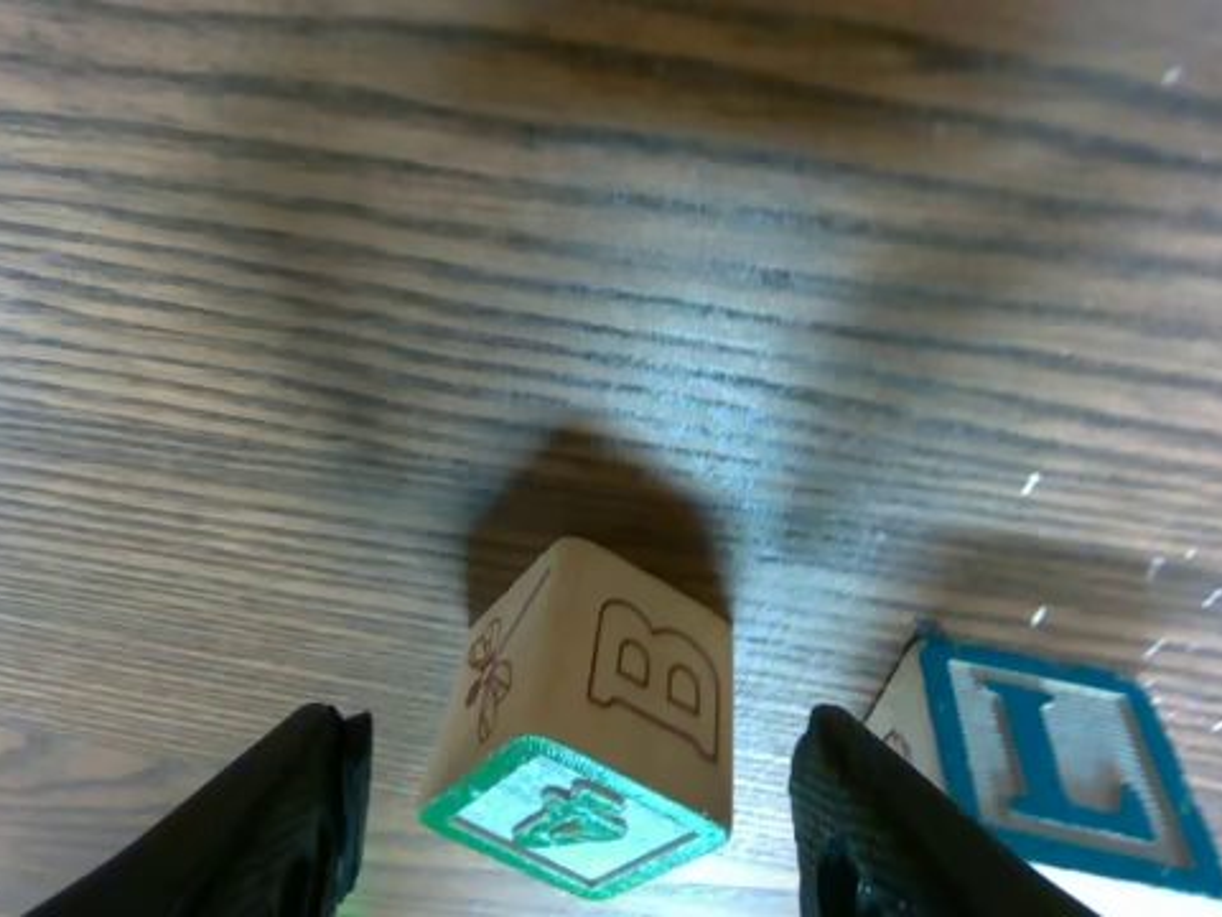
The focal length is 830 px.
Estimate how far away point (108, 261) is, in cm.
9.6
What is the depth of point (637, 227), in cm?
8.3
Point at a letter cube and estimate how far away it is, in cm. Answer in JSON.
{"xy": [581, 760], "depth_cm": 8.8}
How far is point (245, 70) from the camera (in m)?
0.079
